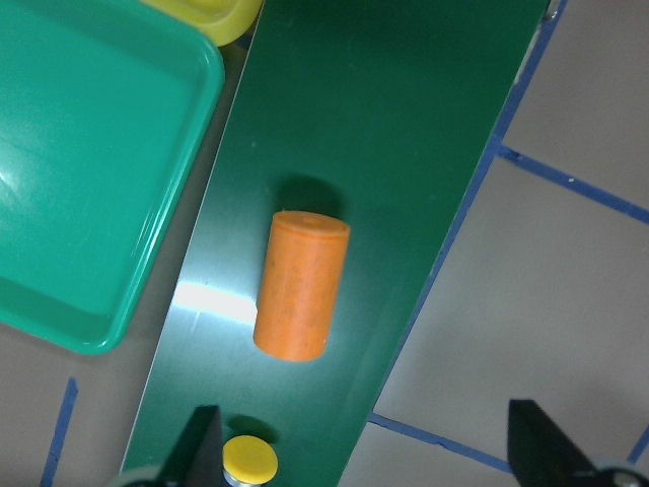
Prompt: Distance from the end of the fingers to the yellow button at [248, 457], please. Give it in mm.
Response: 188 millimetres in a straight line.

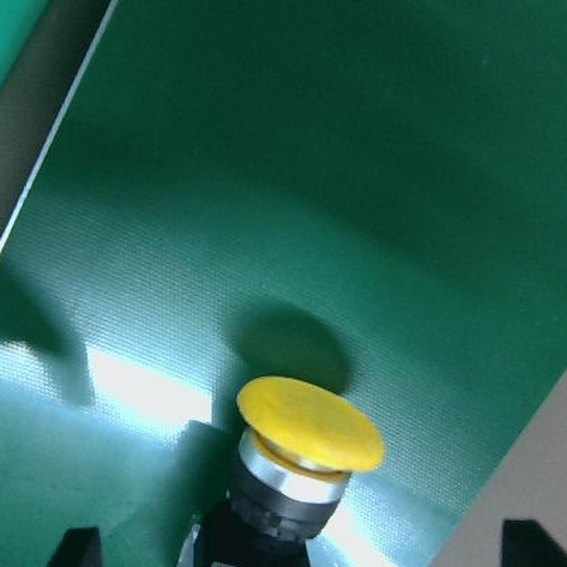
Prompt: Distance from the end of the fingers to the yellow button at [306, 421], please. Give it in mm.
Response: 30 millimetres in a straight line.

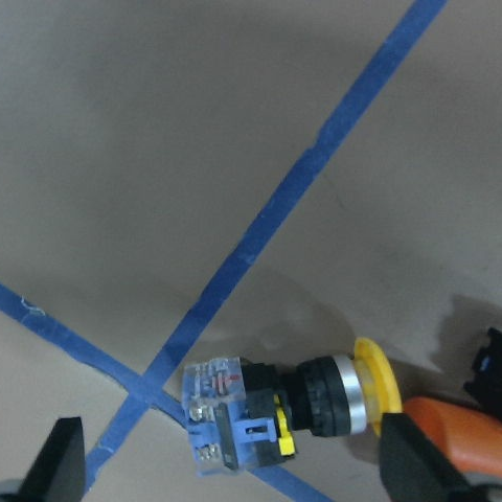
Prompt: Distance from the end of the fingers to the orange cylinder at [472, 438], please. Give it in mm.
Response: 89 millimetres in a straight line.

